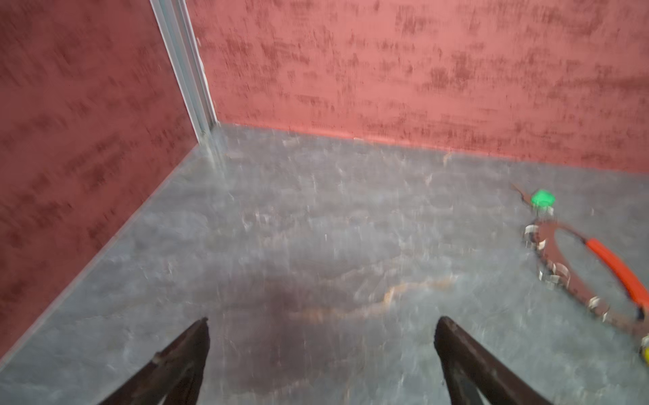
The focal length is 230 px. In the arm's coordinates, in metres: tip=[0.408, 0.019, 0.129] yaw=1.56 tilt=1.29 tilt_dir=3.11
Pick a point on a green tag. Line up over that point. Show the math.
Green tag: pixel (542, 198)
Going straight down, the gripper lands at: (311, 393)
Gap right in the picture ≈ 0.335 m
Gap up in the picture ≈ 0.210 m
Picture right, in the arm's axes = (cos(yaw), sin(yaw)) = (cos(1.56), sin(1.56)) = (0.011, 1.000)
Picture up, in the arm's axes = (-sin(yaw), cos(yaw)) = (-1.000, 0.011)
Move = gap right · picture right + gap up · picture up = 0.335 · (0.011, 1.000) + 0.210 · (-1.000, 0.011) = (-0.206, 0.337) m
Goal = tip + move = (0.408, 0.019) + (-0.206, 0.337) = (0.202, 0.356) m
Length of the move = √((-0.206)² + 0.337²) = 0.395 m
Already lined up (within 0.02 m)? 0.395 ≥ 0.02, so no
